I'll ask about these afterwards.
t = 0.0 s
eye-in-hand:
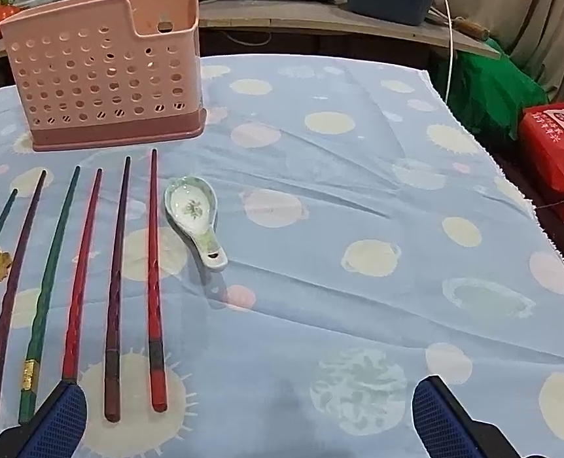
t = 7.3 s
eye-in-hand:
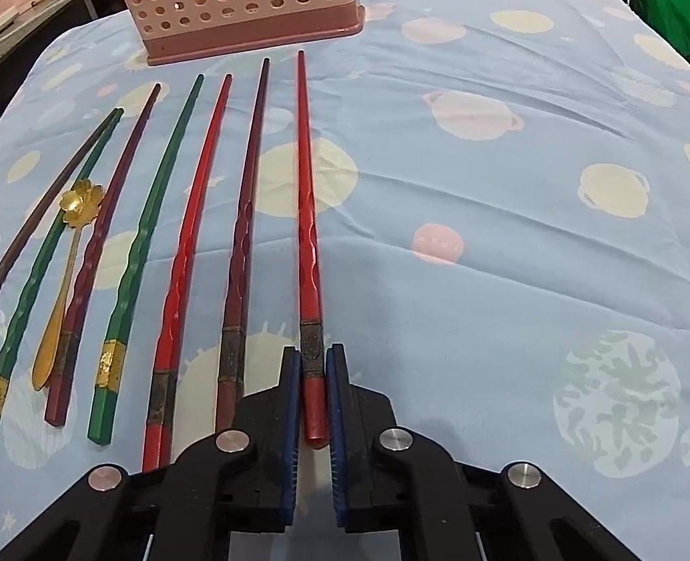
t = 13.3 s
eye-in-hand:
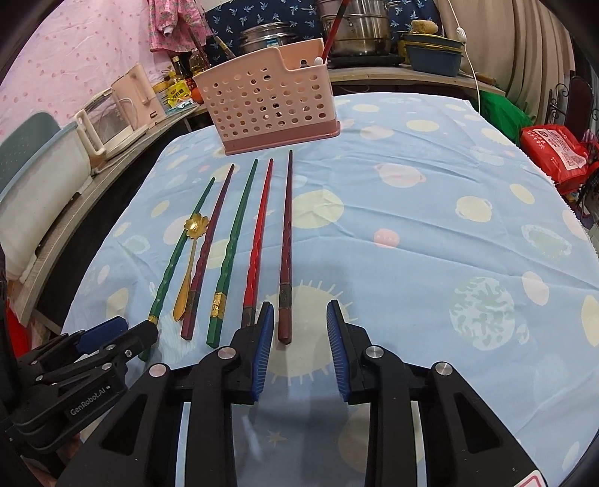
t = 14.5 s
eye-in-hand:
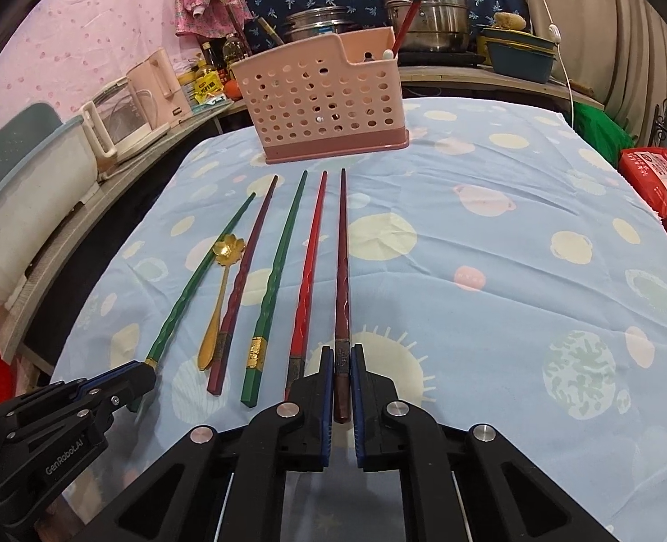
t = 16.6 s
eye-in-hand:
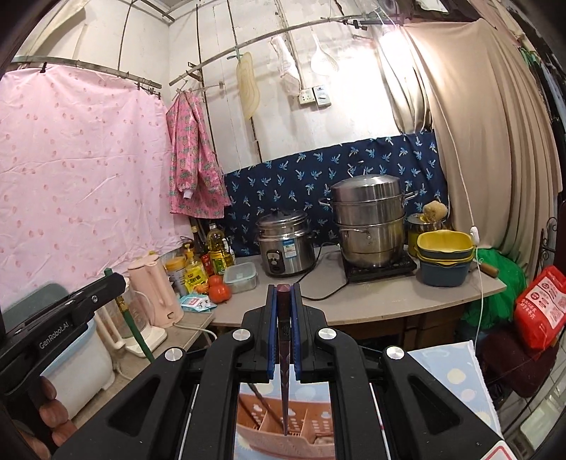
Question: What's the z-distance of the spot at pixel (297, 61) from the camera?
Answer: Around 97.5 centimetres.

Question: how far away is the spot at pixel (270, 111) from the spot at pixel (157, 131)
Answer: Around 65.8 centimetres.

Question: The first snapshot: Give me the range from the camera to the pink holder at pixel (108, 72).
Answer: Around 32.3 centimetres.

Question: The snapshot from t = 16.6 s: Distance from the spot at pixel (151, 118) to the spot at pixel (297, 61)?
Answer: Around 89.9 centimetres.

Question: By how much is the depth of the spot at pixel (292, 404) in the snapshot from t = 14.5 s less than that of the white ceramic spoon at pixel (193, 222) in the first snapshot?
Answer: 20.9 centimetres.

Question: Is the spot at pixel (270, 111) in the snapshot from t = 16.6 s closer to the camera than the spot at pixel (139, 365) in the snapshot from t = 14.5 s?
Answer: No.

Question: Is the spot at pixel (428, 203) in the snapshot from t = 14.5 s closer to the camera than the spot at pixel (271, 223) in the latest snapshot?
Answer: Yes.

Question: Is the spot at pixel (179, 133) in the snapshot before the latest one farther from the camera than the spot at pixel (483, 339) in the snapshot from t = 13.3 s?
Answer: Yes.

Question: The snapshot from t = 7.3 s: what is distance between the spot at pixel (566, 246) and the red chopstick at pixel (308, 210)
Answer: Around 10.5 centimetres.

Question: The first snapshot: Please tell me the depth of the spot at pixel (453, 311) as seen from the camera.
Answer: Around 23.9 centimetres.

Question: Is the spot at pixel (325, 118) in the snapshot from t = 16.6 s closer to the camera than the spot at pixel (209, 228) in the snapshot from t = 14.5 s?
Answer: No.

